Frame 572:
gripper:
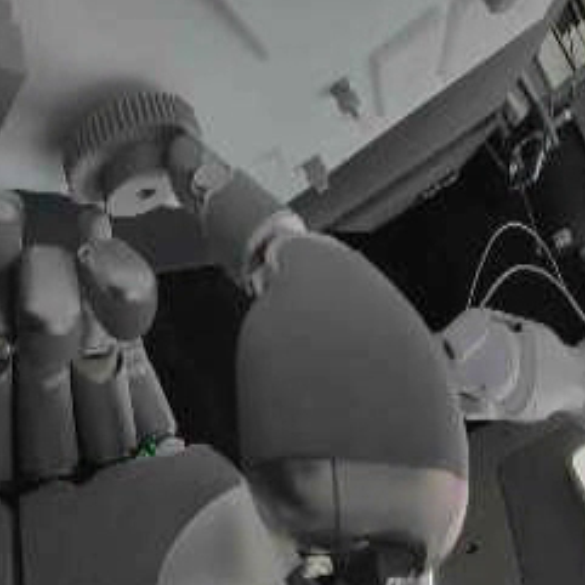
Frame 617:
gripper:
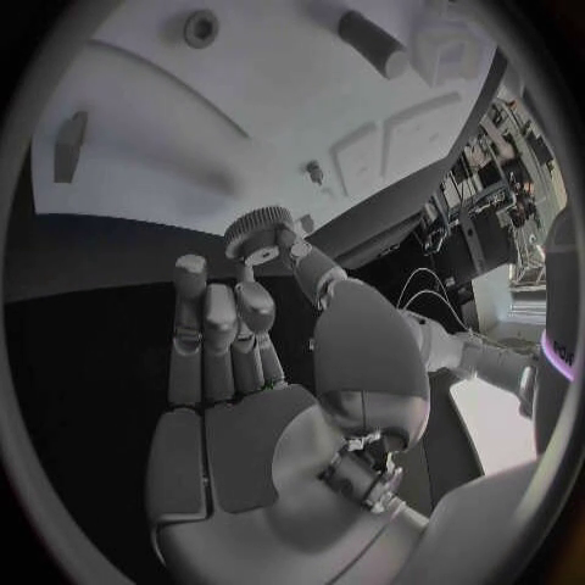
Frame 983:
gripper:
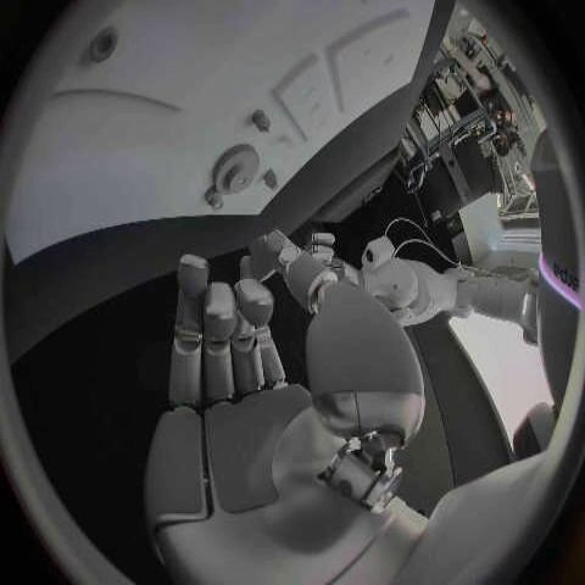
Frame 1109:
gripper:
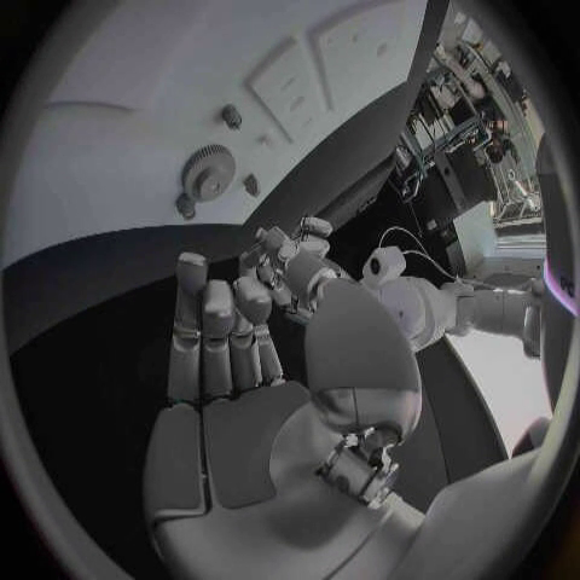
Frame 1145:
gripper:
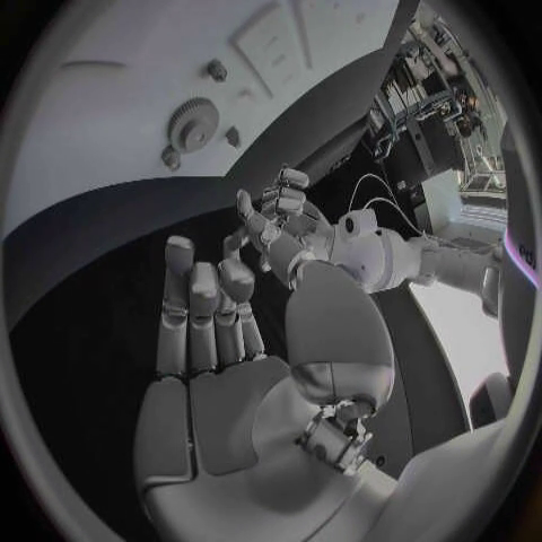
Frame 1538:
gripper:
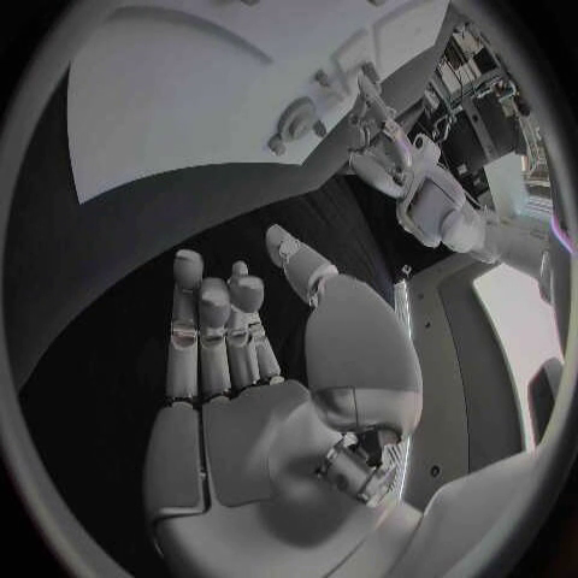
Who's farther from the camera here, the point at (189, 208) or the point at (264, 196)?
The point at (264, 196).
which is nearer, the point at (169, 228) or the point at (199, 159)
Pretty sure it's the point at (199, 159).
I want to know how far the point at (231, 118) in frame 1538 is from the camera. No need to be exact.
It's 123 millimeters away.
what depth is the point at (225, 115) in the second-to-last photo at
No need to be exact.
I'd say 154 millimeters.
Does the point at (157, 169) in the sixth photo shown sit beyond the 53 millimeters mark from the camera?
yes
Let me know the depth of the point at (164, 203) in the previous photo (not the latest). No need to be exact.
The point at (164, 203) in the previous photo (not the latest) sits about 232 millimeters away.
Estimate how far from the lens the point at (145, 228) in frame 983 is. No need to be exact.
I'd say 150 millimeters.
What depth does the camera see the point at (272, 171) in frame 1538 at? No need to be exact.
It's 299 millimeters away.
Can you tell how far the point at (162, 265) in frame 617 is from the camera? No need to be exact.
Approximately 200 millimeters.
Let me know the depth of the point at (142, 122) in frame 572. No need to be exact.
98 millimeters.
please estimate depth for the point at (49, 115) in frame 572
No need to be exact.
I'd estimate 89 millimeters.
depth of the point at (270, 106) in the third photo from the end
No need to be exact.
Maybe 118 millimeters.
